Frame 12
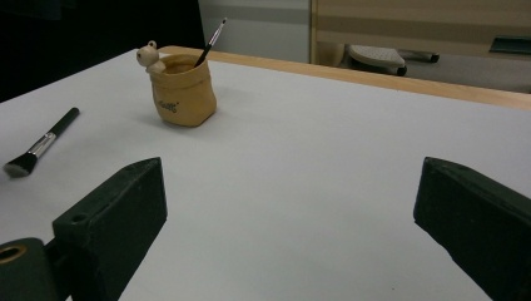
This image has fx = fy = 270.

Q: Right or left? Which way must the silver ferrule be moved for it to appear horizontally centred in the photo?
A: right
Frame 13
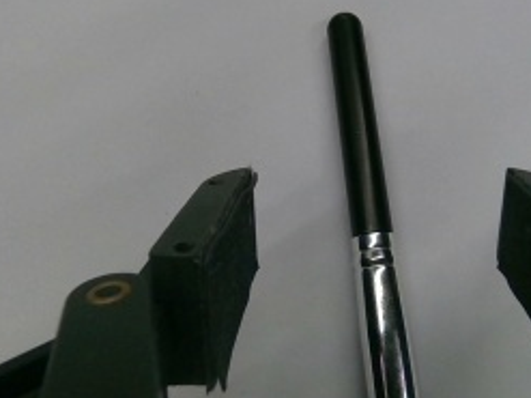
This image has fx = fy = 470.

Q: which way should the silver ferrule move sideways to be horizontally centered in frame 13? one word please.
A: left
